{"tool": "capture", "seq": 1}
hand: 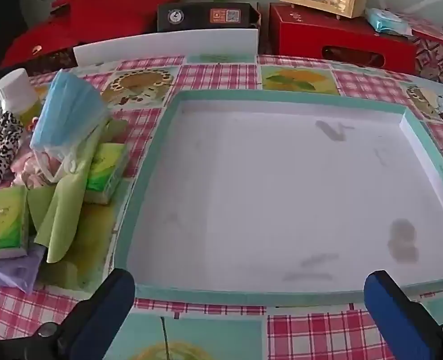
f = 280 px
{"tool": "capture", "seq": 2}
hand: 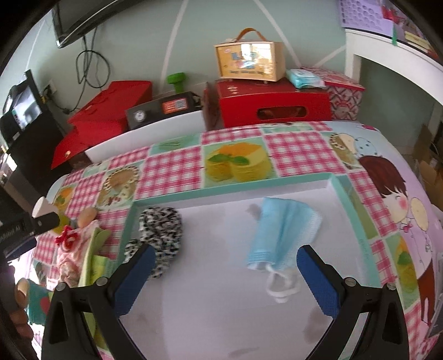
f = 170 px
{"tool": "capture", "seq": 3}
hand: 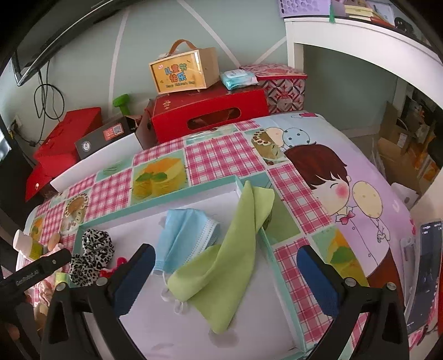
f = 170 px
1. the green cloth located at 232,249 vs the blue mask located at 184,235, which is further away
The blue mask
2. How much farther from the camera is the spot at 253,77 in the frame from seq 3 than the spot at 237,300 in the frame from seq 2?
10.0 in
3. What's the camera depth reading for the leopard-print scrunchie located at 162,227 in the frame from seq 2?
7.5 in
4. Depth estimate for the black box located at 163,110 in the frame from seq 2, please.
14.4 in
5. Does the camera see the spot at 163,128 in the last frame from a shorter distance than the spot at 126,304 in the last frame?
Nope
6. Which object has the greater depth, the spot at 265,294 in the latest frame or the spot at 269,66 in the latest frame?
The spot at 269,66 in the latest frame
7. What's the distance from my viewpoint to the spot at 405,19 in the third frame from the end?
20.6 in
